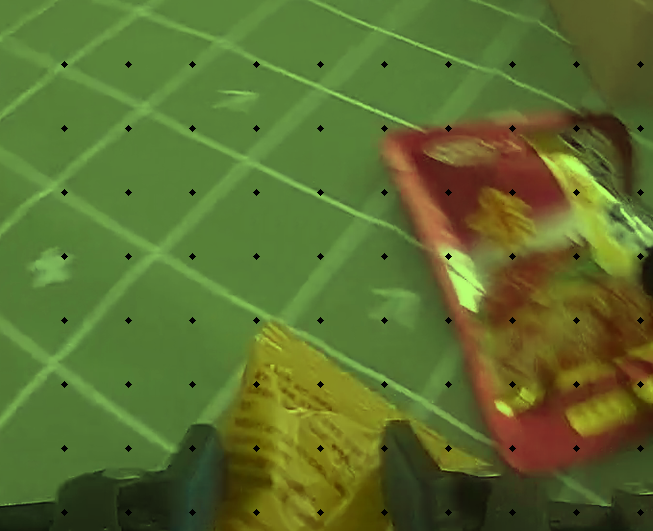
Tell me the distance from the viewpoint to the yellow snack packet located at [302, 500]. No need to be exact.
13 cm.
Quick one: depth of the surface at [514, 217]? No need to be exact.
22 cm.
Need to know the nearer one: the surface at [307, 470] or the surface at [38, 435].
The surface at [307, 470].
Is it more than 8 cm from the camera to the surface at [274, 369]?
Yep.
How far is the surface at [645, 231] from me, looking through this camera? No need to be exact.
22 cm.
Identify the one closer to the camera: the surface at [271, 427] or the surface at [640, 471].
The surface at [271, 427].
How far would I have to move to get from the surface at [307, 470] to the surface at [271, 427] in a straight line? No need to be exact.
1 cm.
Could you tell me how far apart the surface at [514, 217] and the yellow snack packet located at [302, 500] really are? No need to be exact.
13 cm.
